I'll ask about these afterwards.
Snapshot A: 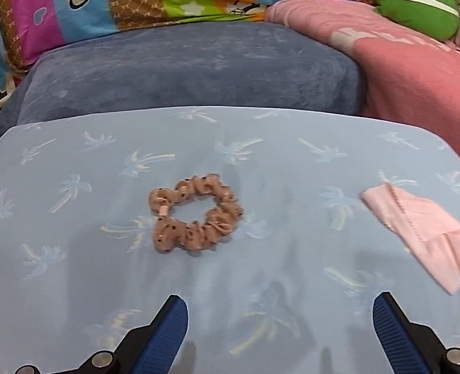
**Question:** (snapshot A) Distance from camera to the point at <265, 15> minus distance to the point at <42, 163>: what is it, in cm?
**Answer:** The gap is 54.2 centimeters.

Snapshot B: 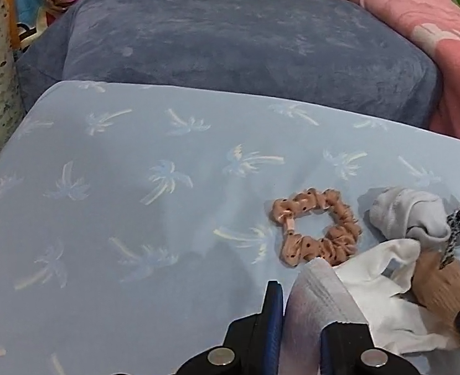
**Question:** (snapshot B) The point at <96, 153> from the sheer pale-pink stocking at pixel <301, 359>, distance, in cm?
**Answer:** Roughly 26.6 centimeters in a straight line.

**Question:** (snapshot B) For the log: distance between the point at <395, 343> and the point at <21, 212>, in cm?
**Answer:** Somewhere around 31.2 centimeters.

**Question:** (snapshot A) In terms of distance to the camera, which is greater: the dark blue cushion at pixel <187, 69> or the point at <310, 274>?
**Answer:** The dark blue cushion at pixel <187, 69> sits farther back.

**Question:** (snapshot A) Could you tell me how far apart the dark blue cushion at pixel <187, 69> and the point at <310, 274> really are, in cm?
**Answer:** Close to 41.7 centimeters.

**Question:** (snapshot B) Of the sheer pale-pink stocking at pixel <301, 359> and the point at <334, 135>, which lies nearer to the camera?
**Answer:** The sheer pale-pink stocking at pixel <301, 359> is in front.

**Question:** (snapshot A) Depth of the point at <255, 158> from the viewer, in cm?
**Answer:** Estimated at 29.0 centimeters.

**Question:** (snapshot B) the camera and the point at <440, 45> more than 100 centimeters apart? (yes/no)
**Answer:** No.

